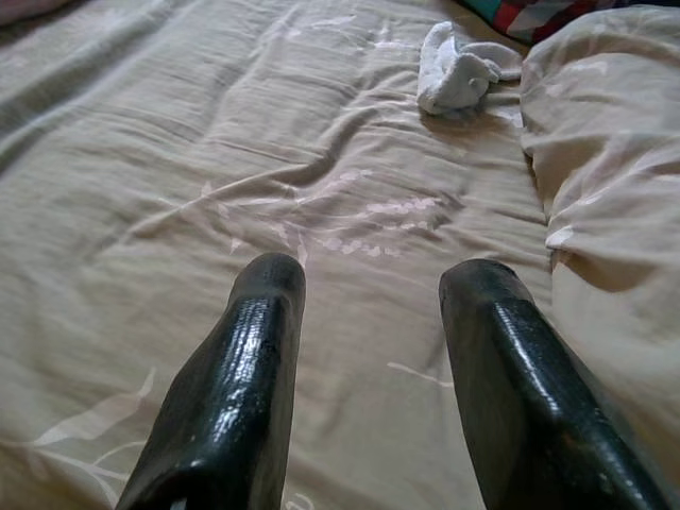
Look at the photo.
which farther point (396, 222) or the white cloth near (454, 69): white cloth near (454, 69)
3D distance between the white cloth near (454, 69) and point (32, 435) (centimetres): 48.8
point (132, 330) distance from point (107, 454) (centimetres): 7.8
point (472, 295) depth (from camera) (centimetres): 8.4
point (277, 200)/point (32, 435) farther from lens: point (277, 200)
